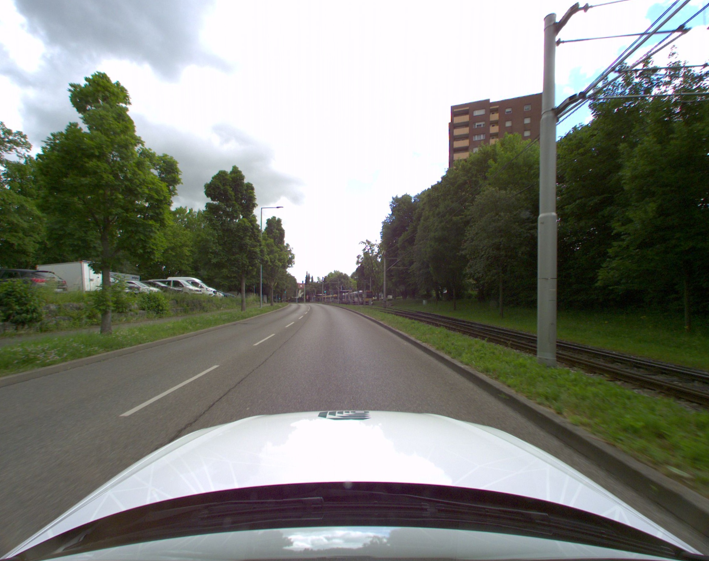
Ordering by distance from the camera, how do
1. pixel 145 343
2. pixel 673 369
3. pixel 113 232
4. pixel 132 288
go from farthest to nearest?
pixel 132 288 → pixel 113 232 → pixel 145 343 → pixel 673 369

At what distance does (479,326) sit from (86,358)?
53.2ft

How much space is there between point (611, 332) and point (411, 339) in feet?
32.0

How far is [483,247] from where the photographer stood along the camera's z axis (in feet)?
81.1

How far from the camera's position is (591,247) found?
2018 centimetres

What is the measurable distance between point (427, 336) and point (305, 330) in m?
6.34

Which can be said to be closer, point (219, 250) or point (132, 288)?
point (132, 288)

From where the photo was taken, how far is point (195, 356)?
7731 mm

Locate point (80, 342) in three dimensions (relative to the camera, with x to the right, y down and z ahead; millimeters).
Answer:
(-7452, 1661, 8042)

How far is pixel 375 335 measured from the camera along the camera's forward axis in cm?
1136

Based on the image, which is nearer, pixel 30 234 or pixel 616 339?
pixel 616 339

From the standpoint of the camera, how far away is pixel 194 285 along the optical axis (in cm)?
2467

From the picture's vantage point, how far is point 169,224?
10.3m

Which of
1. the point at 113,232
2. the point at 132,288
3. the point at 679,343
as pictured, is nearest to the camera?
the point at 113,232

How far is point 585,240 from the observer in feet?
75.2

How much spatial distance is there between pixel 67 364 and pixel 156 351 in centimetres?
221

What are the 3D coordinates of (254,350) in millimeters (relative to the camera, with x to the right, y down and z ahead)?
(-2795, 1935, 8441)

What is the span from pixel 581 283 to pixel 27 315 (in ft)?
93.9

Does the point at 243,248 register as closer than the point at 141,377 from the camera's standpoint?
No

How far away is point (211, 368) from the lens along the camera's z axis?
21.2 ft

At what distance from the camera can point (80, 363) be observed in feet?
22.4

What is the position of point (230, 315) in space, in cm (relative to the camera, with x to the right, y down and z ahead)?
(-798, 219, 1943)

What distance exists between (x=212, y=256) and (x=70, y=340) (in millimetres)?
14255
